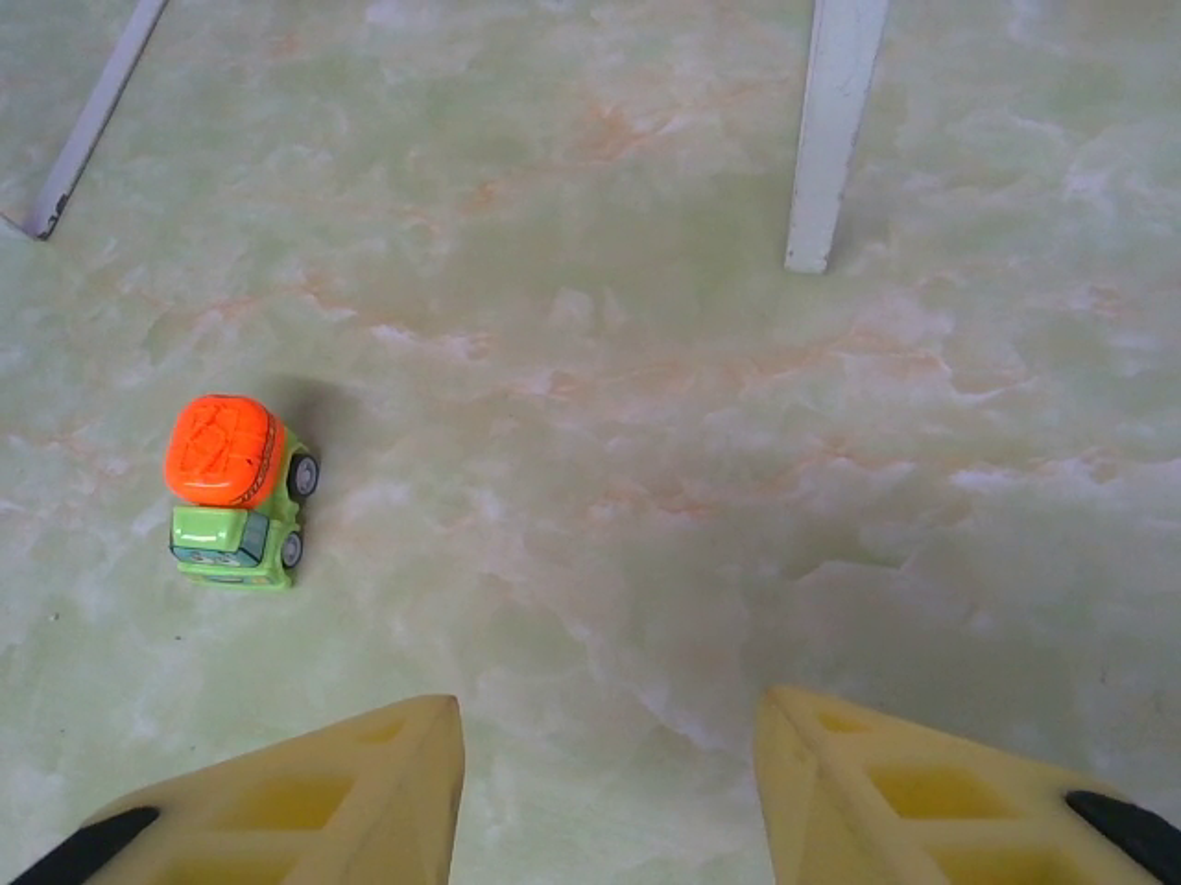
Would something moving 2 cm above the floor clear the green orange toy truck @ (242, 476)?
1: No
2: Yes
1
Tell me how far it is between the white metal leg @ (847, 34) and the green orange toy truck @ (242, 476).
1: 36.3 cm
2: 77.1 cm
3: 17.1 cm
3
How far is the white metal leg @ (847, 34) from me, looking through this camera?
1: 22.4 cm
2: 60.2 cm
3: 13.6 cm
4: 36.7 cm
3
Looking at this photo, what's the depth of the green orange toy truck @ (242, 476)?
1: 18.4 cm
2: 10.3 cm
1
